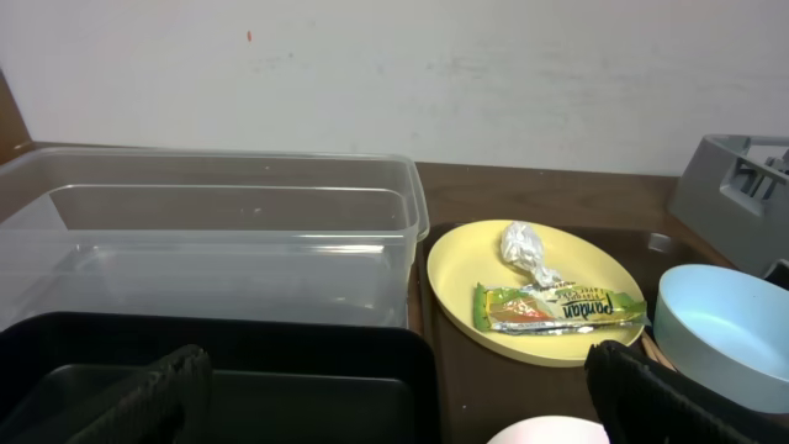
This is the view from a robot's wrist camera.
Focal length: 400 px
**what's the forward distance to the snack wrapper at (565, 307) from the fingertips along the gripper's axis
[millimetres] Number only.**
198

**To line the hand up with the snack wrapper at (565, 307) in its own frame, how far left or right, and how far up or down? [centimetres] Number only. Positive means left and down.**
(-14.0, +13.8)

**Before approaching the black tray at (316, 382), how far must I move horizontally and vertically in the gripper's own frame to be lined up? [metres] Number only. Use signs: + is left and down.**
(+0.055, +0.146)

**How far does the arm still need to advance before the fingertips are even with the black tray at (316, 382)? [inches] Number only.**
4.9

